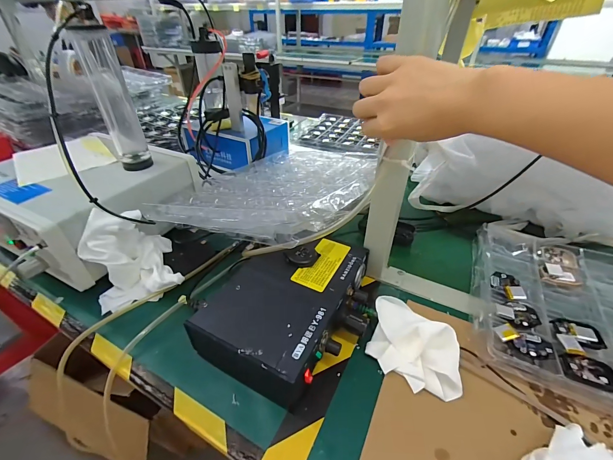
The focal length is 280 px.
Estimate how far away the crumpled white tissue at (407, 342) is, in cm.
36.5
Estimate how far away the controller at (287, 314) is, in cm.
40.1
